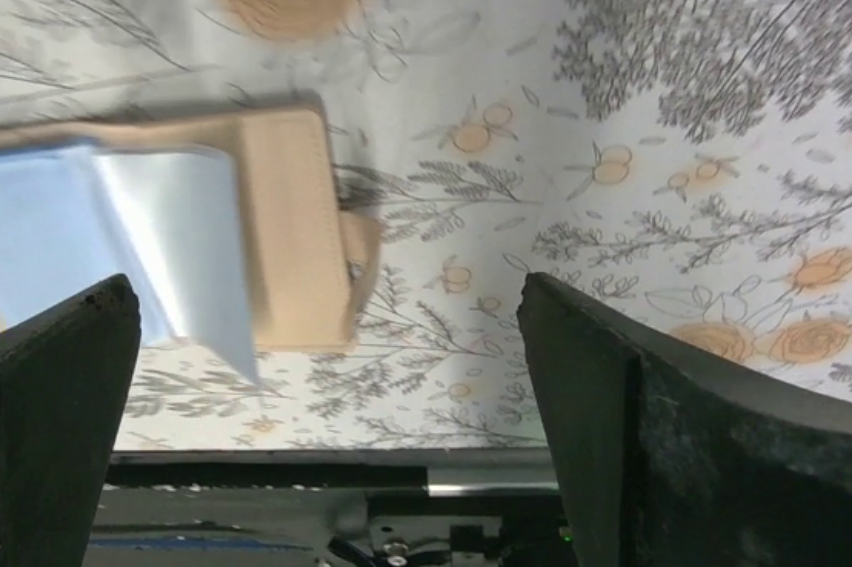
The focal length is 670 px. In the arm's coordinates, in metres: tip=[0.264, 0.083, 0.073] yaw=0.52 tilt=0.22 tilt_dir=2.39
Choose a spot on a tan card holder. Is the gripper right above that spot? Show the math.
Tan card holder: at (305, 240)
Spot straight below the gripper: (347, 114)
Gap right in the image ≈ -0.016 m
Gap up in the image ≈ -0.053 m
Image right, in the arm's axes = (cos(yaw), sin(yaw)) = (cos(0.52), sin(0.52)) = (0.868, 0.497)
Image up, in the arm's axes = (-sin(yaw), cos(yaw)) = (-0.497, 0.868)
Move = gap right × image right + gap up × image up = -0.016 × (0.868, 0.497) + (-0.053) × (-0.497, 0.868) = (0.012, -0.054) m
New position = tip + move = (0.264, 0.083) + (0.012, -0.054) = (0.276, 0.029) m
Distance to move = √(0.012² + (-0.054)²) = 0.055 m
Lined up (within 0.02 m)? 0.055 ≥ 0.02, so no
